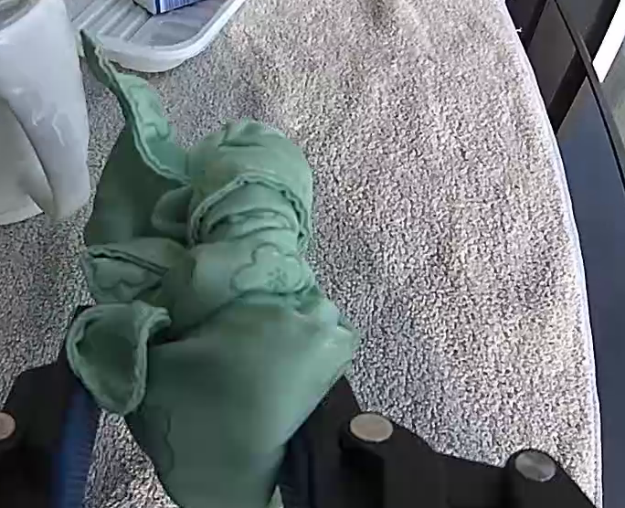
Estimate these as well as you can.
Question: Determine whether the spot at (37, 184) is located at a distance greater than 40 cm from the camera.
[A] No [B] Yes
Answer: [A]

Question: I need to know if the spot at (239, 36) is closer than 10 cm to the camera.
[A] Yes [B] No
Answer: [B]

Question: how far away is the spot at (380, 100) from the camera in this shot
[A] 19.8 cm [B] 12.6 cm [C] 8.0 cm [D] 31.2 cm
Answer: [D]

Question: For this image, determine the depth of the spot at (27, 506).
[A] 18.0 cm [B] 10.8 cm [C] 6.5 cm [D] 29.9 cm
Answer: [C]

